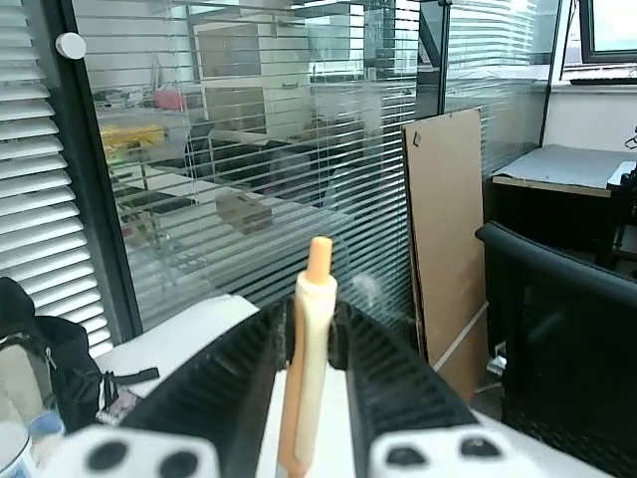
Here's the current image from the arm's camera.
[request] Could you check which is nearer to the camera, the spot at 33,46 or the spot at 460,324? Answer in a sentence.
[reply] Between the spot at 33,46 and the spot at 460,324, the one closer to the camera is the spot at 33,46.
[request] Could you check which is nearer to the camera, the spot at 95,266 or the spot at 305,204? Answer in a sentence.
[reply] Between the spot at 95,266 and the spot at 305,204, the one closer to the camera is the spot at 95,266.
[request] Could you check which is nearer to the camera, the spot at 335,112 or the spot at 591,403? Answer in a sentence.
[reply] Between the spot at 335,112 and the spot at 591,403, the one closer to the camera is the spot at 591,403.
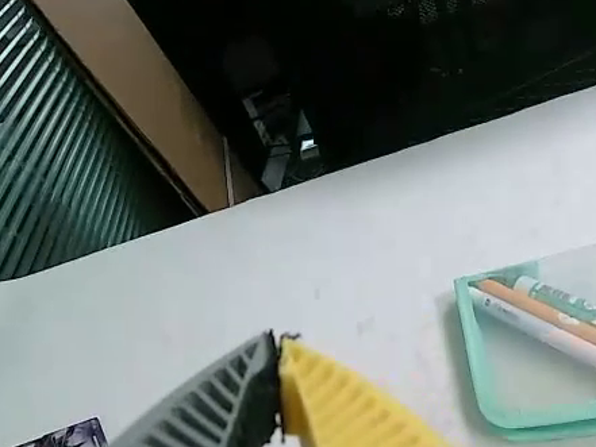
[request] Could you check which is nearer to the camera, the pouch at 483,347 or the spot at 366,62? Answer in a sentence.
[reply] Between the pouch at 483,347 and the spot at 366,62, the one closer to the camera is the pouch at 483,347.
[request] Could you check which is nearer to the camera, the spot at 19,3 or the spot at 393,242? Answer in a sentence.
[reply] Between the spot at 19,3 and the spot at 393,242, the one closer to the camera is the spot at 393,242.
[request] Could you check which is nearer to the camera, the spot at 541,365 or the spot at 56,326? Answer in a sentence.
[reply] Between the spot at 541,365 and the spot at 56,326, the one closer to the camera is the spot at 541,365.
